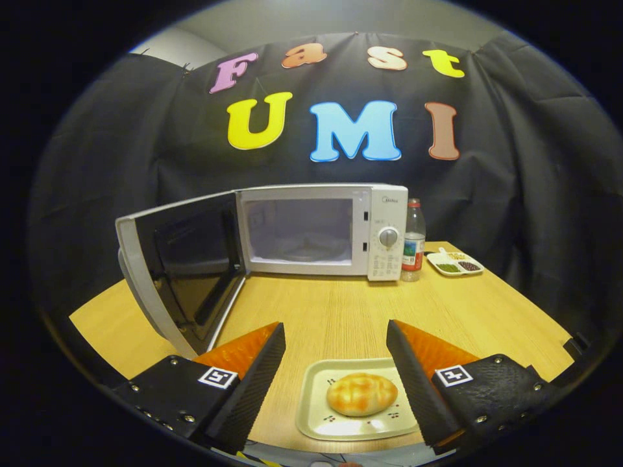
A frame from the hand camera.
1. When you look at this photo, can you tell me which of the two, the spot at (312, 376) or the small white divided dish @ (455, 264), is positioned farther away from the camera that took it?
The small white divided dish @ (455, 264).
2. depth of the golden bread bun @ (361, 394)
0.148m.
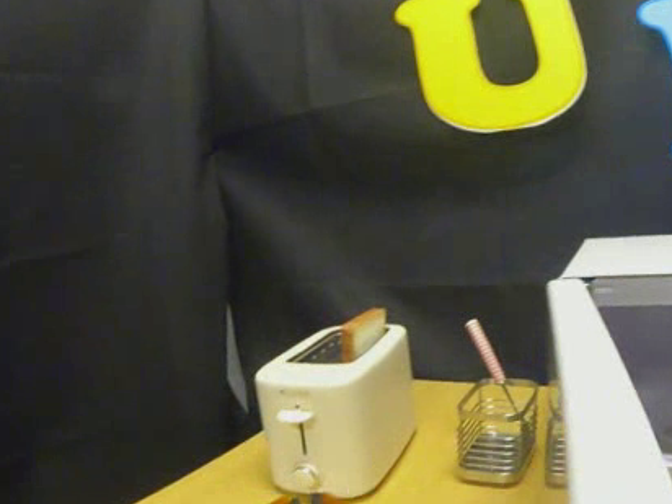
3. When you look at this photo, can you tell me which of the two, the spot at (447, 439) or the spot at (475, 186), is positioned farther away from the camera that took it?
The spot at (475, 186).
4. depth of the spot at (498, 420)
0.511m.
